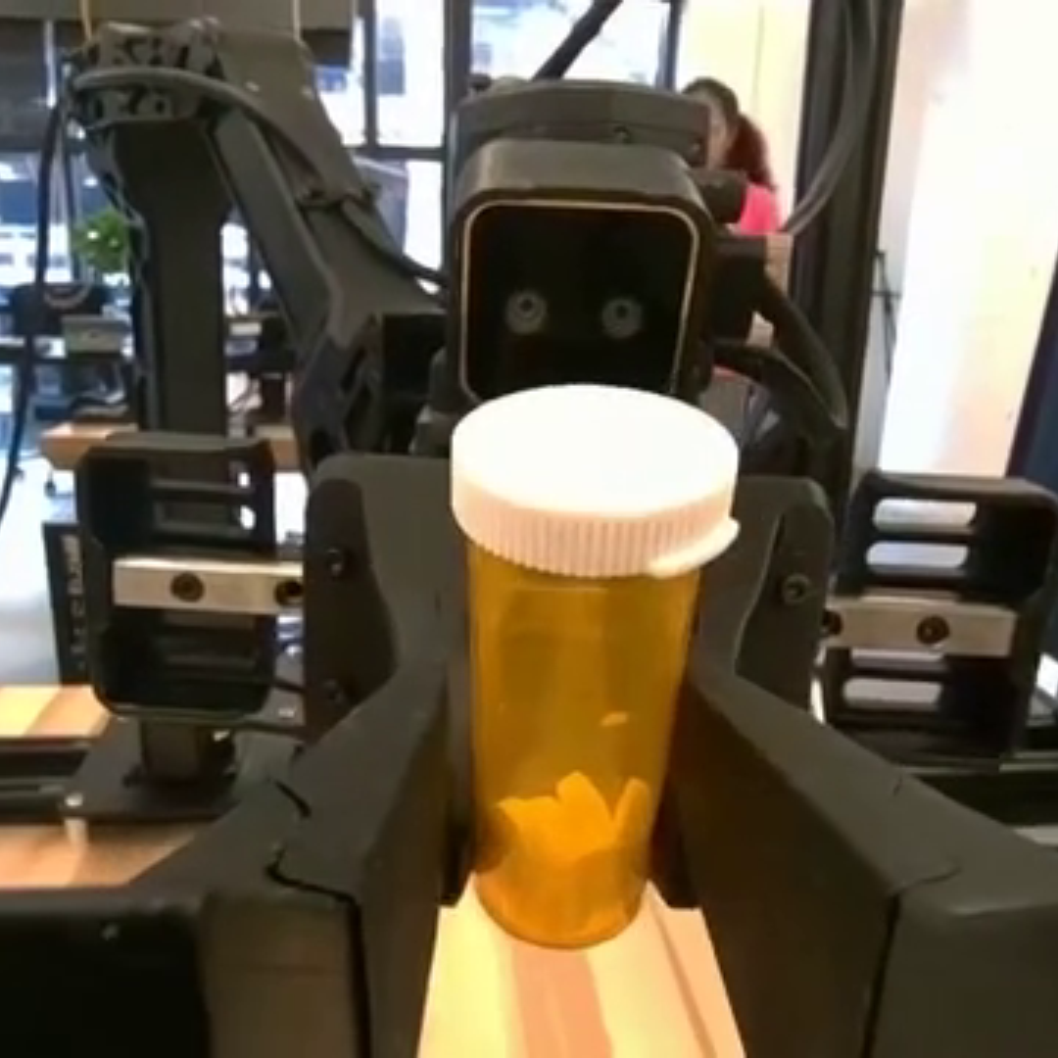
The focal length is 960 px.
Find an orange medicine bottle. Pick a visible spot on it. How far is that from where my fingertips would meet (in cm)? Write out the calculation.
Where the fingertips would meet: pixel (556, 704), depth ~ 11.0 cm
Orange medicine bottle: pixel (592, 465), depth ~ 8.4 cm
Forward = object depth - fingertip depth = 8.4 - 11.0 = -2.6 cm
Right of the fingertips ~ 0.1 cm
Down from the fingertips ~ -2.5 cm
Total distance = sqrt(forward**2 + right**2 + down**2) = sqrt((-2.6)**2 + 0.1**2 + (-2.5)**2) = 3.6 cm
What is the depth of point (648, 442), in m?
0.09
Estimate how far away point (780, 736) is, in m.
0.08
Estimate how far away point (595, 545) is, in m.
0.08
